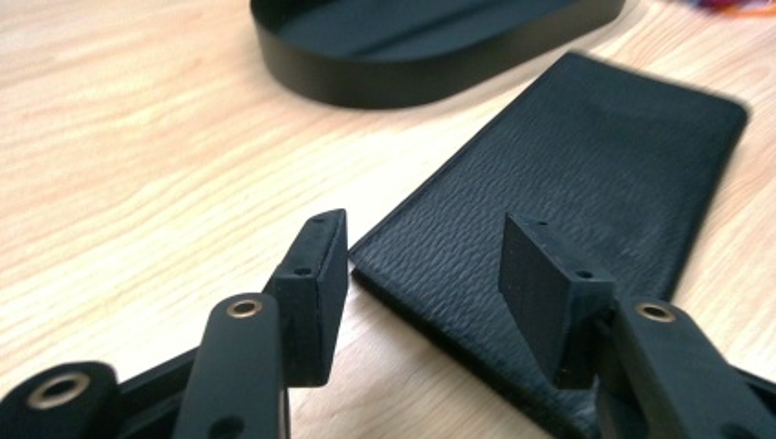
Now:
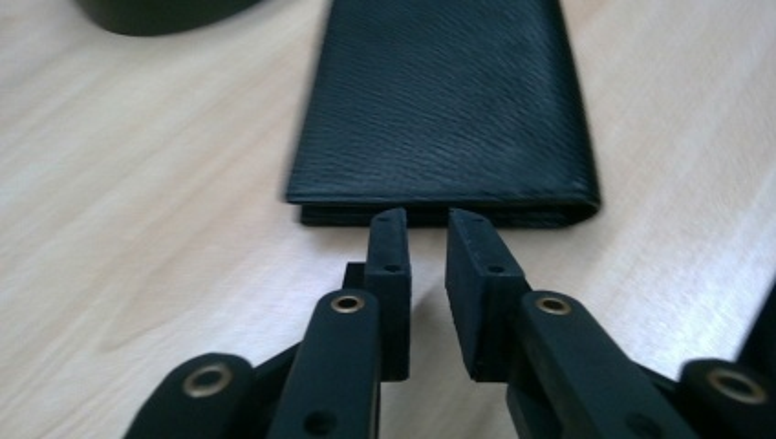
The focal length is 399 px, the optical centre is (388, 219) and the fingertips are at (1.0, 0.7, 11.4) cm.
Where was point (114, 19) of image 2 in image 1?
[301, 83]
